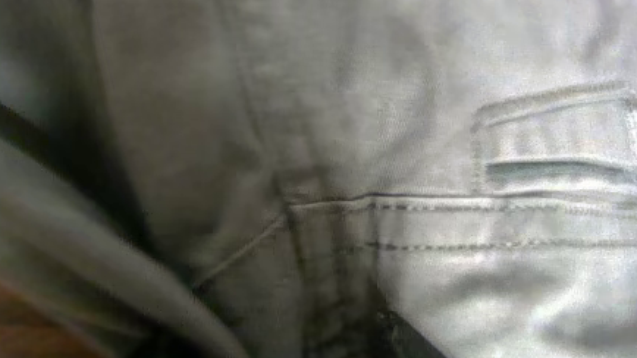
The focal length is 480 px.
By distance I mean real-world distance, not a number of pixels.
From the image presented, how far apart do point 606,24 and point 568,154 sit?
0.040 m

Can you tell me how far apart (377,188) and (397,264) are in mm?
17

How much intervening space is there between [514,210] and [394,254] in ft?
0.104

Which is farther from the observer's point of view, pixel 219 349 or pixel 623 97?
pixel 623 97

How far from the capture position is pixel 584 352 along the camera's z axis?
11.4 centimetres

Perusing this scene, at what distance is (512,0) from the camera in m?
0.121

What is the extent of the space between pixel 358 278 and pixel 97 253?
0.052 metres

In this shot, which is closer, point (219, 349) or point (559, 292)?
point (219, 349)

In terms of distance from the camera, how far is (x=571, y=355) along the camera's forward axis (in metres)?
0.113

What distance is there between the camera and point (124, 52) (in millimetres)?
93

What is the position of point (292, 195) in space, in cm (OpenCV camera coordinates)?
(-0.6, 0.3, 10.0)

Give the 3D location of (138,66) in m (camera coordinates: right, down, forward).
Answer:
(-0.036, -0.023, 0.093)

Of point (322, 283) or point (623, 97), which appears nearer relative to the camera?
point (322, 283)

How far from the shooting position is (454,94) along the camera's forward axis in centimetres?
11.2

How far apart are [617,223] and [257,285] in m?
0.089

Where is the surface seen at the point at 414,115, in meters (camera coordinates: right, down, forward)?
(0.021, -0.014, 0.108)

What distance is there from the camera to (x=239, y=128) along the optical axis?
9.8 centimetres

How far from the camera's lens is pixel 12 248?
86mm

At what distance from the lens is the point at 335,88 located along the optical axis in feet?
0.337

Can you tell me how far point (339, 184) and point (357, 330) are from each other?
3.1 cm

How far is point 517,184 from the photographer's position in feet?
0.371
